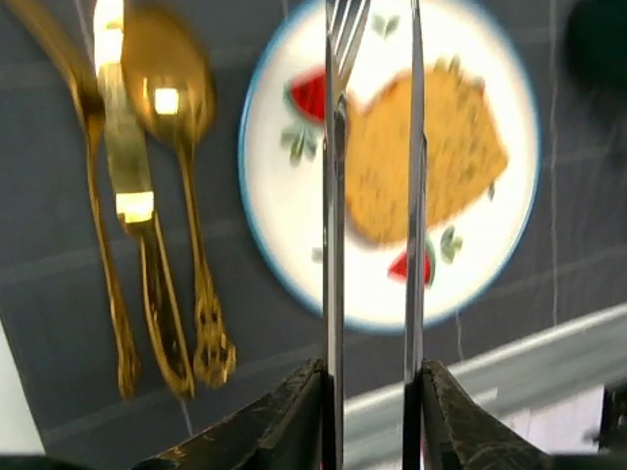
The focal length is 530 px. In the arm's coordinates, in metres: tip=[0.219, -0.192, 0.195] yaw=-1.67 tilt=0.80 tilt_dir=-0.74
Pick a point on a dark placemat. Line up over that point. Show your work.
Dark placemat: pixel (581, 259)
Where the gripper would land: (219, 267)
Gap right in the image: about 0.290 m
Gap up in the image: about -0.022 m
Image right, in the arm's axes = (cos(yaw), sin(yaw)) = (cos(-1.67), sin(-1.67)) = (-0.099, -0.995)
Image up, in the arm's axes = (-sin(yaw), cos(yaw)) = (0.995, -0.099)
Move = gap right * image right + gap up * image up = 0.290 * (-0.099, -0.995) + (-0.022) * (0.995, -0.099) = (-0.051, -0.286) m
Target = tip + move = (0.219, -0.192) + (-0.051, -0.286) = (0.168, -0.478) m
Length of the move = sqrt((-0.051)^2 + (-0.286)^2) = 0.291 m
Lined up before moving (within 0.02 m)? 0.291 >= 0.02, so no
